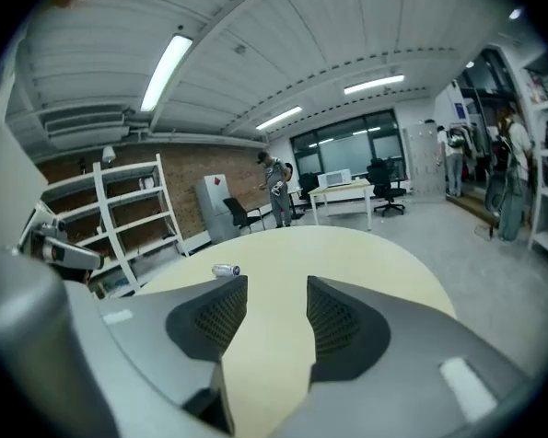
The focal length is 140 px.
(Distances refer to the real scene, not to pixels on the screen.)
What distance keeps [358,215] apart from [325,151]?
2.597 m

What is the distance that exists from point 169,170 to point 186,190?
1.845ft

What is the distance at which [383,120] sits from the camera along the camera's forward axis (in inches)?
110.80

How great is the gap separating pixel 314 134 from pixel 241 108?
264.0 centimetres

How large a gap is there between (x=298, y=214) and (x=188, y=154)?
3.164 m

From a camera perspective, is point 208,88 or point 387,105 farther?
point 387,105

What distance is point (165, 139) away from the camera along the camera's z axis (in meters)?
2.082

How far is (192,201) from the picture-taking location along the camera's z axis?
283.9 centimetres

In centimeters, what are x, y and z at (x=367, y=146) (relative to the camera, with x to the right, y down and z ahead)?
(279.6, -215.3, 338.7)

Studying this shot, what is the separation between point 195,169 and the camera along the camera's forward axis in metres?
2.873

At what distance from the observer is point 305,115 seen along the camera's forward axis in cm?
348.2

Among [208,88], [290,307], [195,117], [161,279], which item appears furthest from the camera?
[195,117]

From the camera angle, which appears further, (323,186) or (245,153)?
(245,153)

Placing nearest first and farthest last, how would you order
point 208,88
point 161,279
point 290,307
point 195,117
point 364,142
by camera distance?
point 290,307 < point 161,279 < point 208,88 < point 195,117 < point 364,142

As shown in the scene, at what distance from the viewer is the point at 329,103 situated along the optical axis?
2.884 metres

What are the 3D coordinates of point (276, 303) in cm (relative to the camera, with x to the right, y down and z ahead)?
(0.6, 20.5, 31.2)

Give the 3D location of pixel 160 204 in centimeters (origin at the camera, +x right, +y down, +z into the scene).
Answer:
(-215.0, -24.5, 222.9)

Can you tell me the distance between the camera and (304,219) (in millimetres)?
3376

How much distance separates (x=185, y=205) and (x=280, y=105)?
3174mm

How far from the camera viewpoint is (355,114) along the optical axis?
313.1 centimetres

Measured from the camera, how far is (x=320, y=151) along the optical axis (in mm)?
4183

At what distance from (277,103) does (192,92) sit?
162.5cm

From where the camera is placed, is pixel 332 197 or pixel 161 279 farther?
pixel 332 197
